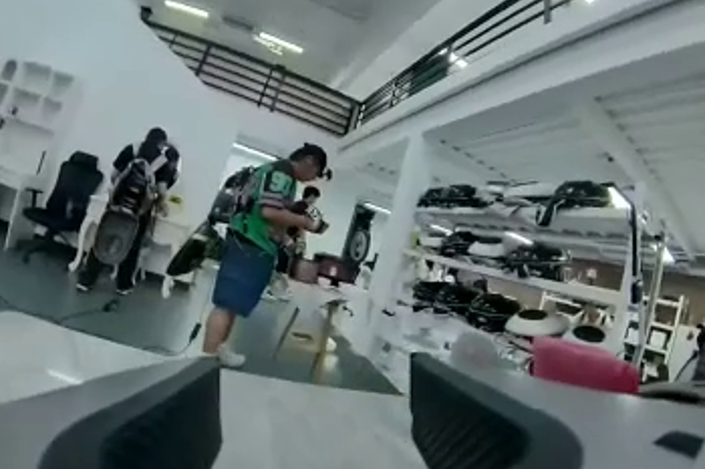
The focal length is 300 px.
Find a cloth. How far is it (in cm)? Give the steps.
Pixel: (244, 270)
Endpoints: (220, 267), (265, 285)
Size in the image = sqrt((265 - 220)**2 + (285 - 267)**2) = 48 px
Real size ~ 29.0 cm
Distance = focal length * real size / size in the image = 300 * 29.0 / 48 = 181.2 cm
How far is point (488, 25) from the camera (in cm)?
258.4
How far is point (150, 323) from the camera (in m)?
2.08
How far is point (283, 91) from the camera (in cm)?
490.9
